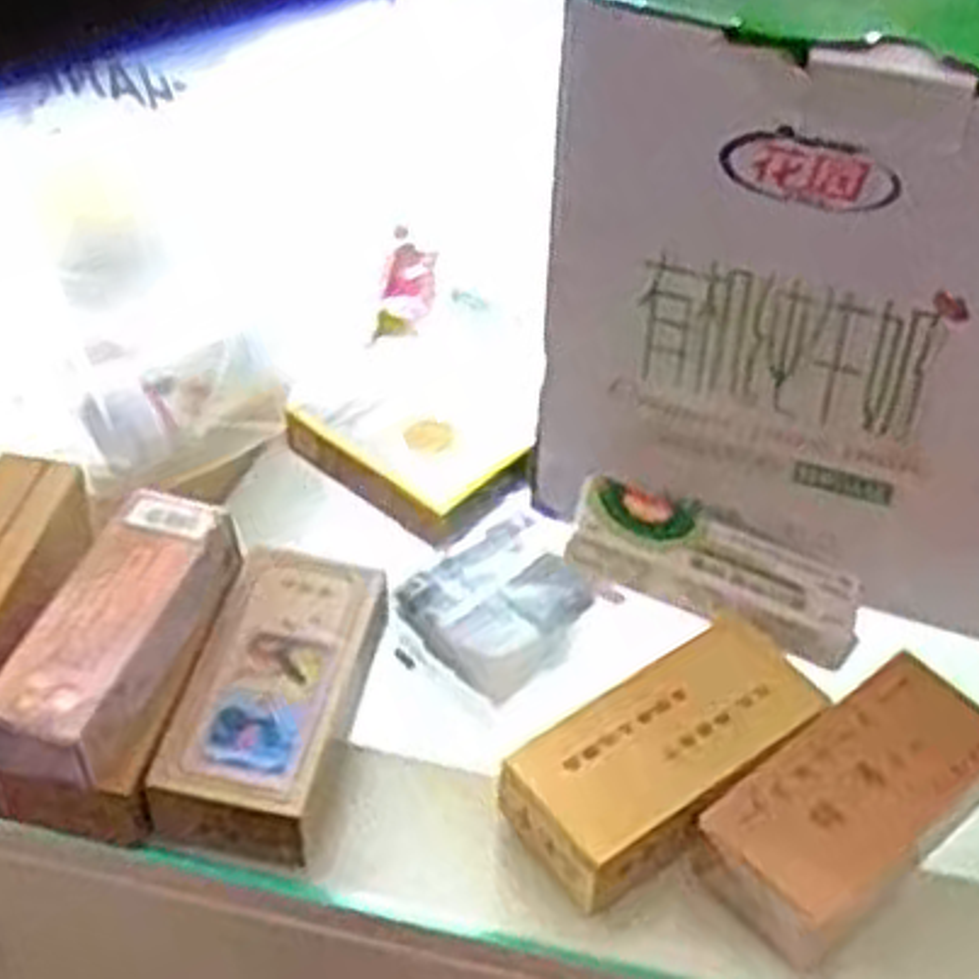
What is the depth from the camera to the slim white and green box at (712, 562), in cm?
55.9
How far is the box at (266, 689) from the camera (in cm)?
51.9
